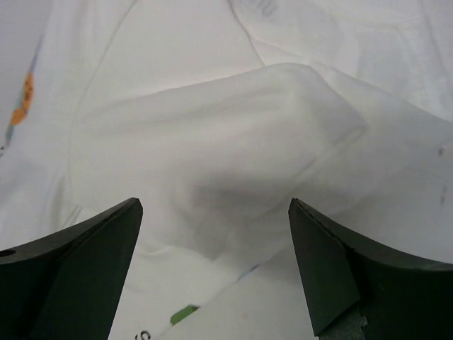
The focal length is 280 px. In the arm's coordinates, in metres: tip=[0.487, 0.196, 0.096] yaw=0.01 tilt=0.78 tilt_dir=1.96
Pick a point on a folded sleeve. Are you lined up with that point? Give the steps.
Folded sleeve: pixel (233, 163)
Spot straight below the gripper: (251, 179)
Error right in the picture ≈ -0.014 m
Error up in the picture ≈ 0.012 m
Picture right, in the arm's axes = (cos(yaw), sin(yaw)) = (cos(0.01), sin(0.01)) = (1.000, 0.010)
Picture up, in the arm's axes = (-sin(yaw), cos(yaw)) = (-0.010, 1.000)
Move = error right × picture right + error up × picture up = -0.014 × (1.000, 0.010) + 0.012 × (-0.010, 1.000) = (-0.014, 0.012) m
Target = tip + move = (0.487, 0.196) + (-0.014, 0.012) = (0.473, 0.208) m
Distance to move = √((-0.014)² + 0.012²) = 0.018 m
Lined up (within 0.02 m)? 0.018 < 0.02, so yes
